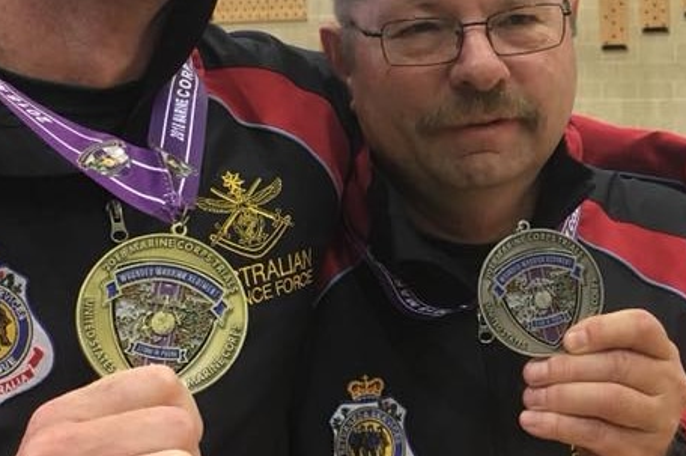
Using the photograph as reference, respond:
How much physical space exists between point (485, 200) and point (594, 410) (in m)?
0.40

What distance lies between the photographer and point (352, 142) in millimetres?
1737

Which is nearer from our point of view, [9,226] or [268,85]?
[9,226]

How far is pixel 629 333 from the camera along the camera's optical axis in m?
1.32

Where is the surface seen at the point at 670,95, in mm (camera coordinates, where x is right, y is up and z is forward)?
(3033, 1230, 11247)

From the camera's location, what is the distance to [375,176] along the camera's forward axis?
1.65 m

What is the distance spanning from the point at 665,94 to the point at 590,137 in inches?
380

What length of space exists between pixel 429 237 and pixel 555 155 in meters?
0.21

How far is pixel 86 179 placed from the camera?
1370mm

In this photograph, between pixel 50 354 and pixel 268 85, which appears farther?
pixel 268 85

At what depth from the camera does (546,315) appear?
4.81 ft

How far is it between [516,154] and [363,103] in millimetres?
232

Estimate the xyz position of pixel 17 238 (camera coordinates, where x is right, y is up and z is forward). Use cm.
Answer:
(-37, -1, 133)

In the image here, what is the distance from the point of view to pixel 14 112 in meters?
1.32

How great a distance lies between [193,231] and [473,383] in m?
0.43

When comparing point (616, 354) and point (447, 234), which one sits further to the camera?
point (447, 234)

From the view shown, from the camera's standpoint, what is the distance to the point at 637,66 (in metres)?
11.3

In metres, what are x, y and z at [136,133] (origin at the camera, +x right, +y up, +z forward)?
(-0.25, 0.12, 1.45)

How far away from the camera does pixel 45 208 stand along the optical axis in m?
1.35

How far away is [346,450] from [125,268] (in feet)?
1.39

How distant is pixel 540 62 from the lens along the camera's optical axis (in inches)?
62.2
